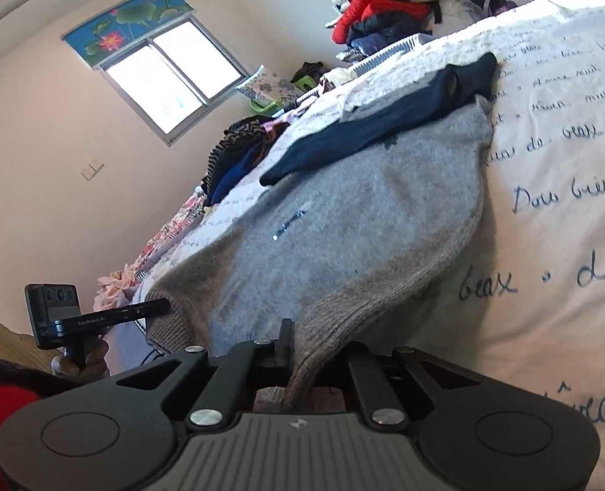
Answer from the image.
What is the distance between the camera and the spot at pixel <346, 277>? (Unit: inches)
9 inches.
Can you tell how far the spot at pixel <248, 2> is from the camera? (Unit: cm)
247 centimeters.
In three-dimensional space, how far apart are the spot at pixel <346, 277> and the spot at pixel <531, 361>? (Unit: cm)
15 centimeters.
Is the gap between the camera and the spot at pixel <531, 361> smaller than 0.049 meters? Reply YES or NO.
NO.
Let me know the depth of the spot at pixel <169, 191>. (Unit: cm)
225 centimeters.
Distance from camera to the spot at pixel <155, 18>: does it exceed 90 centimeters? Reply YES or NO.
YES.
